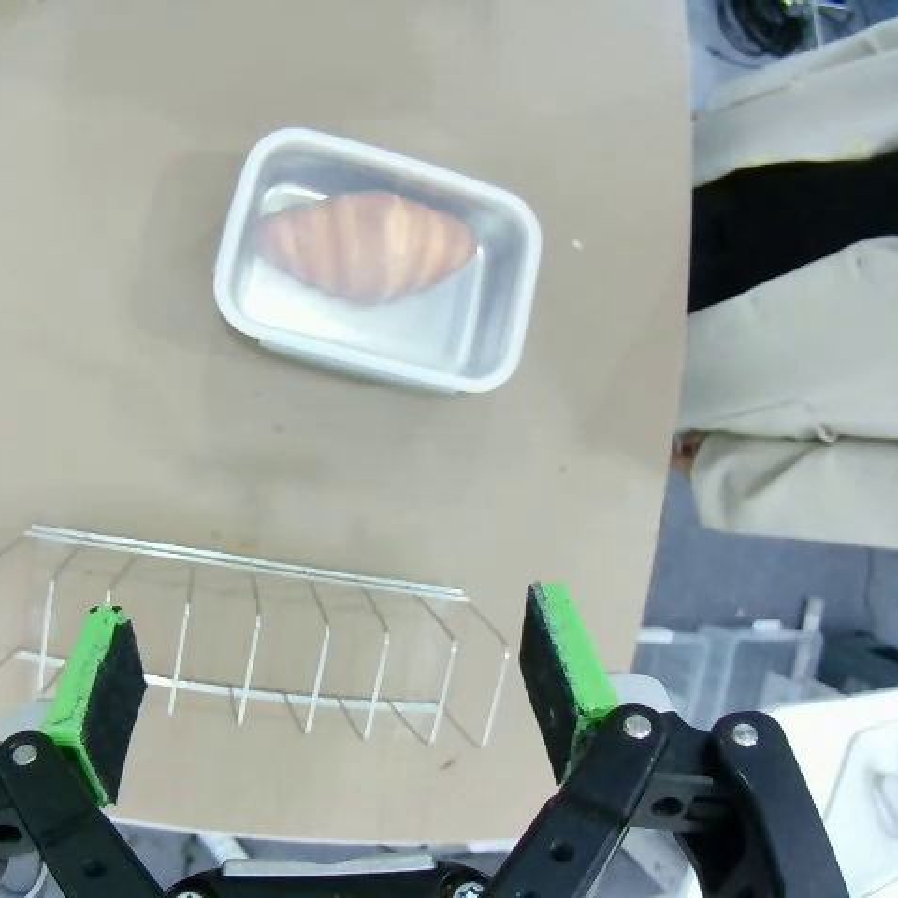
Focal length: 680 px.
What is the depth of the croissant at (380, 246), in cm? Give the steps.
Actual span: about 14.3 cm
Edges: (259, 246), (476, 246)
Span in pixels = 476 - 259 = 217 px
Depth = focal length * actual span / span in pixels = 680 * 14.3 / 217 = 44.8 cm
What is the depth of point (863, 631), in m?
1.634
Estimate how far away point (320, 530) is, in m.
0.459
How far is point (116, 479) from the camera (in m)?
0.436
